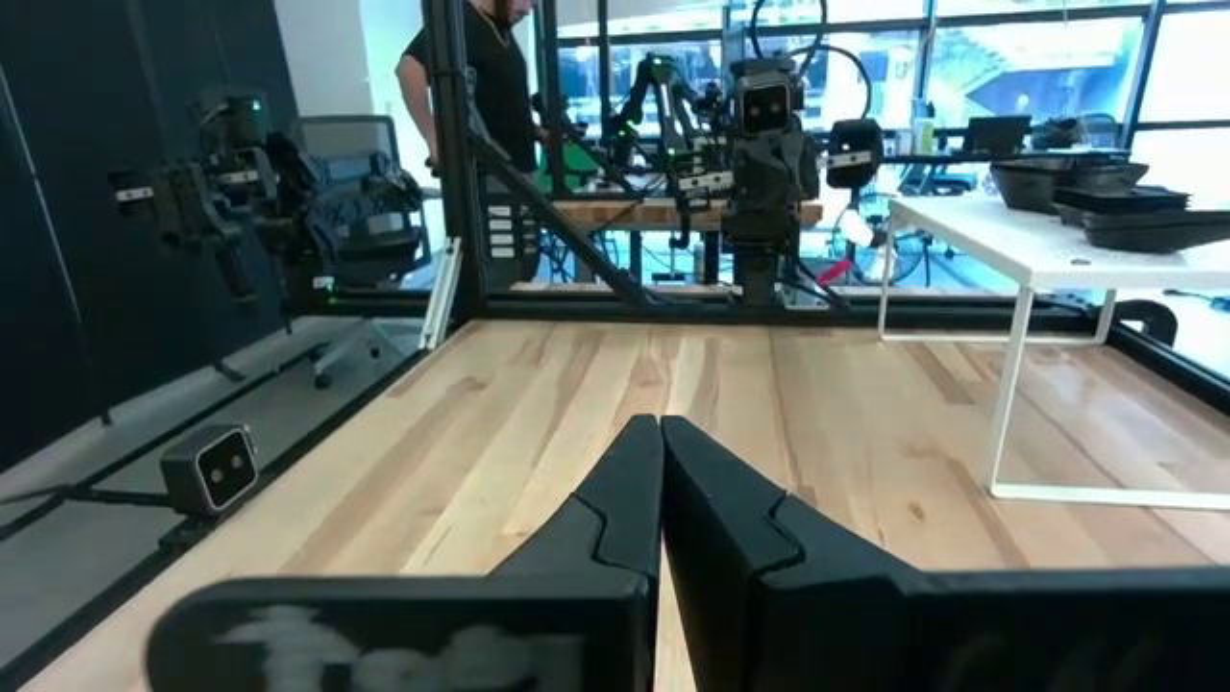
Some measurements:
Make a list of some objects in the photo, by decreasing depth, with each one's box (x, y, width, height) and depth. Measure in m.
1. black laptop: [963, 115, 69, 41]; 4.096 m
2. black plastic tray: [992, 158, 157, 57]; 0.527 m
3. black plastic tray: [1055, 204, 175, 29]; 0.468 m
4. black plastic tray: [1053, 186, 137, 27]; 0.425 m
5. black camera: [161, 425, 98, 92]; 0.391 m
6. black plastic tray: [1084, 223, 146, 31]; 0.364 m

